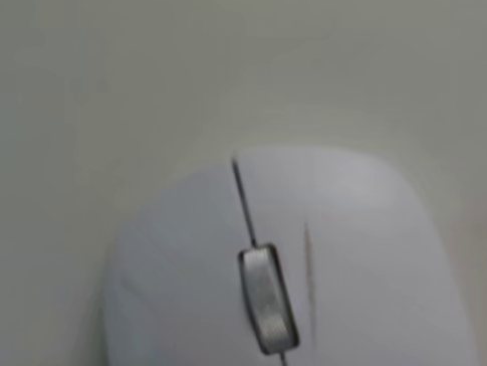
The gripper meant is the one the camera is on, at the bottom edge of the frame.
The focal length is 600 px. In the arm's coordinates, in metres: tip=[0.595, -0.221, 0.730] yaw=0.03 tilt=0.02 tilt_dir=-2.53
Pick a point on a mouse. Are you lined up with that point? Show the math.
Mouse: at (290, 306)
Spot straight below the gripper: (342, 364)
Error right in the picture ≈ -0.009 m
Error up in the picture ≈ 0.023 m
Picture right, in the arm's axes = (cos(yaw), sin(yaw)) = (cos(0.03), sin(0.03)) = (1.000, 0.030)
Picture up, in the arm's axes = (-sin(yaw), cos(yaw)) = (-0.030, 1.000)
Move = error right × picture right + error up × picture up = -0.009 × (1.000, 0.030) + 0.023 × (-0.030, 1.000) = (-0.010, 0.023) m
Goal = tip + move = (0.595, -0.221) + (-0.010, 0.023) = (0.585, -0.198) m
Distance to move = √((-0.010)² + 0.023²) = 0.025 m
Lined up (within 0.02 m)? 0.025 ≥ 0.02, so no
